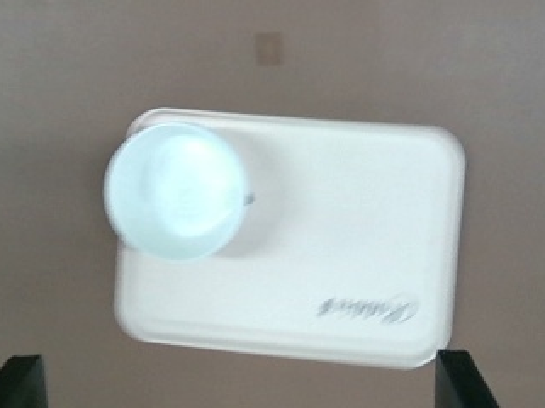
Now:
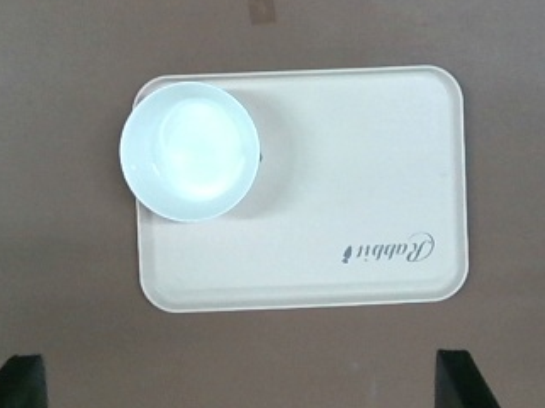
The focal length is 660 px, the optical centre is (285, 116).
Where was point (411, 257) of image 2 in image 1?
[390, 319]
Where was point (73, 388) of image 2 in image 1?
hidden
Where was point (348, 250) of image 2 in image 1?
[327, 304]
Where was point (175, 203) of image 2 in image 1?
[157, 237]
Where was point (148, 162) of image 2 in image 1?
[134, 194]
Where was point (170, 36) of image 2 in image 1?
[174, 67]
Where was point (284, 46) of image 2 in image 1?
[287, 91]
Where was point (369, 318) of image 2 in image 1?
[341, 374]
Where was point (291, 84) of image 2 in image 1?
[289, 129]
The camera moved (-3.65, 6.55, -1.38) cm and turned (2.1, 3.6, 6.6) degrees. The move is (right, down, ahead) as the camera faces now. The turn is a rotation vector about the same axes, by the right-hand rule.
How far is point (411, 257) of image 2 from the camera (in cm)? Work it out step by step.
Match in image 1: (390, 319)
Lens distortion: small
With the camera's turn undone = (390, 319) rotated by (-2.1, -3.6, -6.6) degrees = (373, 333)
Disparity in y = 333 - 257 = 76 px
Pixels from centre = 333 - 116 = 217 px
Depth = (focal length * move down - pixels from centre * move ahead) / disparity = (660 * 6.55 - 217 * (-1.38)) / 76 = (4323 - (-299.46)) / 76 = 4622.46 / 76 = 60.8 cm
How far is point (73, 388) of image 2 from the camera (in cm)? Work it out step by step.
Match in image 1: hidden, so can't triangulate
Depth by eye: about 61.4 cm
